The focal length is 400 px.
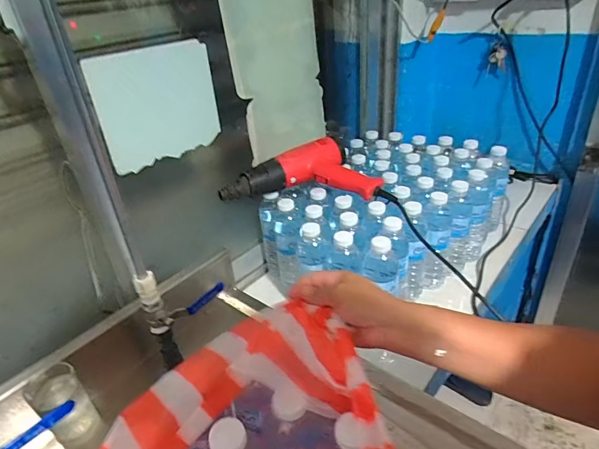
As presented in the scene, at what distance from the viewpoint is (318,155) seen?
2.591 feet

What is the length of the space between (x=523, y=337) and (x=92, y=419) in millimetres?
572

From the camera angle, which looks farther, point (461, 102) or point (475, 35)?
point (461, 102)

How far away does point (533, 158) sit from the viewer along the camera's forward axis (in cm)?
117.3

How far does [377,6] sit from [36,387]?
3.294ft

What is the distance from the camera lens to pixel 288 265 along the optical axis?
0.811 m

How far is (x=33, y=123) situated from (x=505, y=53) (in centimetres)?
109.2

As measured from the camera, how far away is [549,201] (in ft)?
3.709

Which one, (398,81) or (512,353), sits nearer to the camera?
(512,353)

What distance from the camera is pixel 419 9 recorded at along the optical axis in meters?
1.088

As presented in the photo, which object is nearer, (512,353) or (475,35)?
(512,353)

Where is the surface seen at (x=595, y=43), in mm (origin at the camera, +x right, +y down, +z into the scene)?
(679, -417, 917)

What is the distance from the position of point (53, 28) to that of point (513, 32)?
1042mm

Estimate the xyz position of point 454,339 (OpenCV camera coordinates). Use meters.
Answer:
(0.148, 0.110, 0.382)

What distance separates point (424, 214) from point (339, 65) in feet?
1.918

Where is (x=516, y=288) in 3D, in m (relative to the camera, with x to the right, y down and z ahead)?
(0.730, 0.216, 1.343)

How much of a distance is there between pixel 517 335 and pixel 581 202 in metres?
0.974

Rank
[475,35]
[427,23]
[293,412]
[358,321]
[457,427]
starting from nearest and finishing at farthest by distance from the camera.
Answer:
[293,412], [358,321], [457,427], [475,35], [427,23]

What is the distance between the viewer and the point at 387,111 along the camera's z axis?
1.221 meters

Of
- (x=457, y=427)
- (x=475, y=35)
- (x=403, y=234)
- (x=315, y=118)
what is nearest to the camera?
(x=457, y=427)

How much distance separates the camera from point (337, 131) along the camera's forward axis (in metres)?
1.058

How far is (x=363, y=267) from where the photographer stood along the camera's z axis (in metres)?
0.724

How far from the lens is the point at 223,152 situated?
0.982 meters
